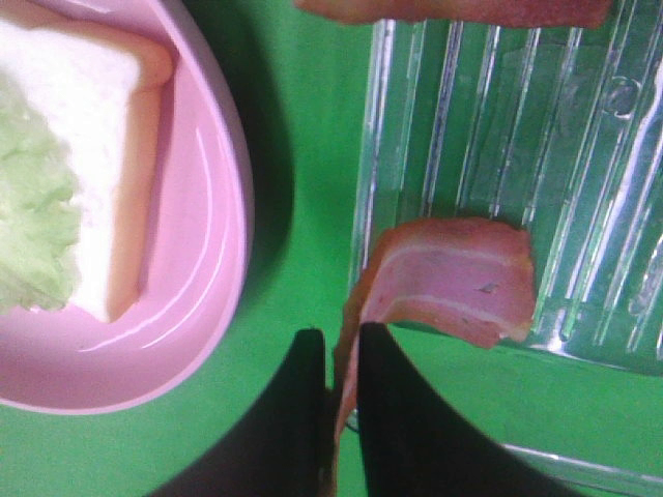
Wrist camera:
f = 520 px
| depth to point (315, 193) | 18 cm |
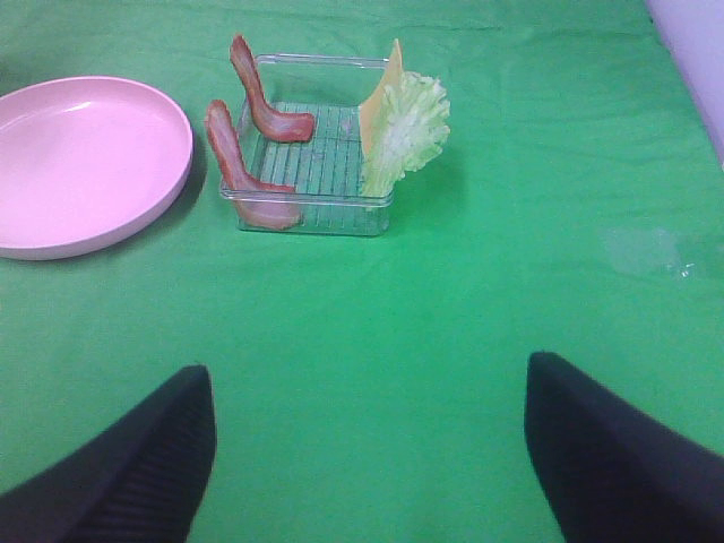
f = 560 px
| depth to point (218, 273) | 43 cm |
